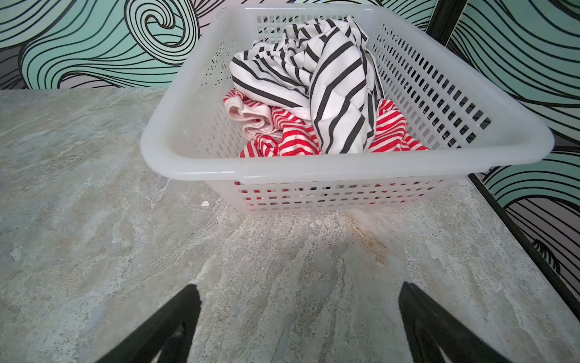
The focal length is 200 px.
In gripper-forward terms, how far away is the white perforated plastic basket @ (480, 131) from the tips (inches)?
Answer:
about 4.2 in
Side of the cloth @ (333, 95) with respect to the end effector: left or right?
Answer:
right
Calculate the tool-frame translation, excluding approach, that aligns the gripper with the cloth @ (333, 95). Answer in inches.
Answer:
1.4 in to the right, 2.7 in up
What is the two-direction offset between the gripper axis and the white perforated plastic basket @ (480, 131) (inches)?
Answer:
6.1 in to the right, 1.8 in up
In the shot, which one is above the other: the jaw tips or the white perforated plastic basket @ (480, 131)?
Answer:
the white perforated plastic basket @ (480, 131)
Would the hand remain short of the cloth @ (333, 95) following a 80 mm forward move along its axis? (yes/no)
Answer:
yes
